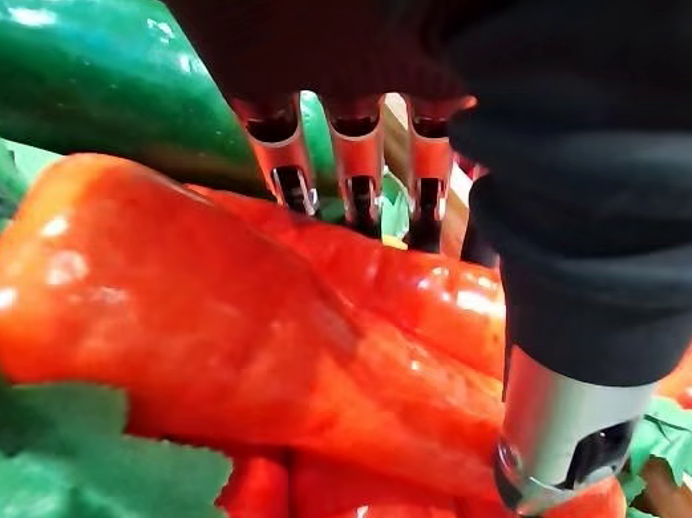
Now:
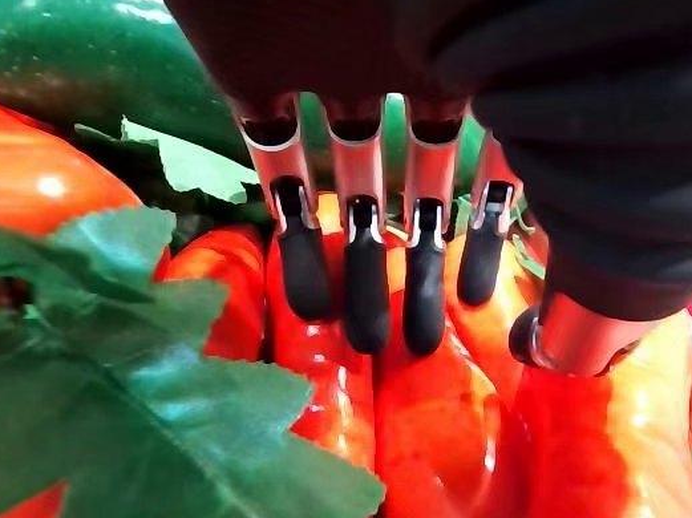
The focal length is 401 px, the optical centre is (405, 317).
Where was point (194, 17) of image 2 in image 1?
on the gripper
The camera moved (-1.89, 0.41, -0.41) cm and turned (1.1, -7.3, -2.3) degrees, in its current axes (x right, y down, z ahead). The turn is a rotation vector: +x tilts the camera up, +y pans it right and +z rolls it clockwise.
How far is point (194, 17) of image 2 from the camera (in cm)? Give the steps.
In image 1: it moves with the camera, so can't triangulate
Estimated depth ≈ 6.5 cm
